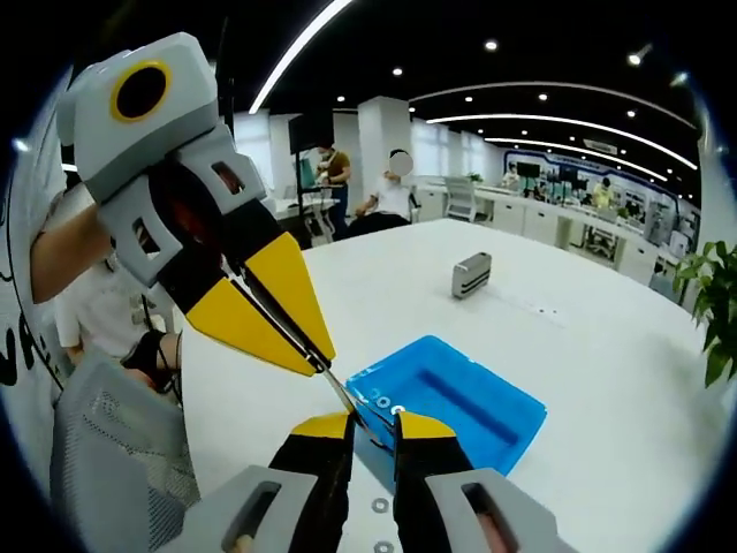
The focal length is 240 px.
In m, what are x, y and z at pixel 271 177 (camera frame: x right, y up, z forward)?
(-1.625, 1.837, 3.381)

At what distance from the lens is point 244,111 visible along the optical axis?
274.2 cm

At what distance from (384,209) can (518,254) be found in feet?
5.954

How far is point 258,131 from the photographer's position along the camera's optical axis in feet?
9.843

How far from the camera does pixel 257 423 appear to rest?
0.772 ft

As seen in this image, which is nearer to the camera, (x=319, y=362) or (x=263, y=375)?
(x=319, y=362)

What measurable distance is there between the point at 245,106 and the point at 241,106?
0.269 feet

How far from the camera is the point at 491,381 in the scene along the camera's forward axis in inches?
8.80

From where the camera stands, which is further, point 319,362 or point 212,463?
point 212,463

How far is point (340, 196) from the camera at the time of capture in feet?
7.742

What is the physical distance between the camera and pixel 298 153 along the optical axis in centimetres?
160.0

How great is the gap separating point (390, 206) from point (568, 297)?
207.1 cm

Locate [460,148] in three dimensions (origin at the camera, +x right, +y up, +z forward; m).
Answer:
(2.093, 3.415, 4.776)

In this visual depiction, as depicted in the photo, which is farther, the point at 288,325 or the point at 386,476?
the point at 386,476

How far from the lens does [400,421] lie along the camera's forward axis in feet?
0.301

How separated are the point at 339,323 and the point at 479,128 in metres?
6.328

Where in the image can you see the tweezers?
(342,398)

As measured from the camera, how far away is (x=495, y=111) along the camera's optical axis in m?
3.269
